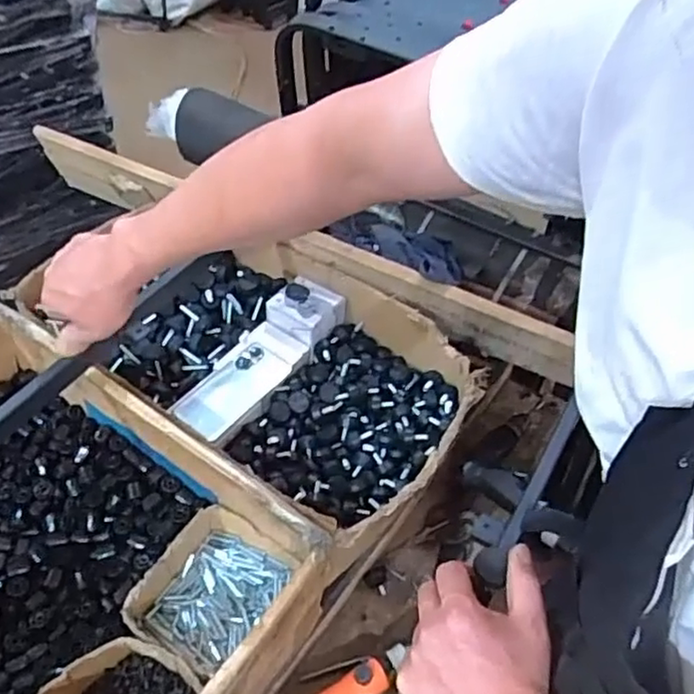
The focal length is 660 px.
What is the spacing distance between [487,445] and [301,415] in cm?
28.2

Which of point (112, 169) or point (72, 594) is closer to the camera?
point (72, 594)

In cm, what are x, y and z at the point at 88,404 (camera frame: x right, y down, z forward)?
(-32.7, 7.3, 83.1)

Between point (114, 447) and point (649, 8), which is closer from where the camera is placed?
point (649, 8)

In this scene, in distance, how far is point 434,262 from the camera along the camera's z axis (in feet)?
2.926

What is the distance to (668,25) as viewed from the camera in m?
0.269

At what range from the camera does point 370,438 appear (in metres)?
0.844

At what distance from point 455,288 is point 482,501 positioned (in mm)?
286

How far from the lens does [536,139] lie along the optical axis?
1.176ft

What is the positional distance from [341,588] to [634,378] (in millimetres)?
546

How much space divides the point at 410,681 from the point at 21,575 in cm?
47.5

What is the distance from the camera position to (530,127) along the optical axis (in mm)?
355

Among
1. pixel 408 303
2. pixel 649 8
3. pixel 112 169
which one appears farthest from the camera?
pixel 112 169

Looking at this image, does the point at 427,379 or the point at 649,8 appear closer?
the point at 649,8

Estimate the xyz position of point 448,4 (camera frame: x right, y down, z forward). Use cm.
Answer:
(15.0, -50.8, 99.6)

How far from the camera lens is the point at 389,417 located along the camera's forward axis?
892 millimetres

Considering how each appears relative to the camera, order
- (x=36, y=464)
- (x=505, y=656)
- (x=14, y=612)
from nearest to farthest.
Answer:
(x=505, y=656) < (x=14, y=612) < (x=36, y=464)

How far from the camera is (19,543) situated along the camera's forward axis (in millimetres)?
762

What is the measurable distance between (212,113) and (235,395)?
0.559m

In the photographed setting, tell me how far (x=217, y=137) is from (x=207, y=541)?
29.03 inches

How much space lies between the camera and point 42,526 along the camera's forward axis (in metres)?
0.776

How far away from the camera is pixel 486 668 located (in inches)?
17.92

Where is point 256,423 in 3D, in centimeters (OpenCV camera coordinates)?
(-11.6, 9.8, 84.7)
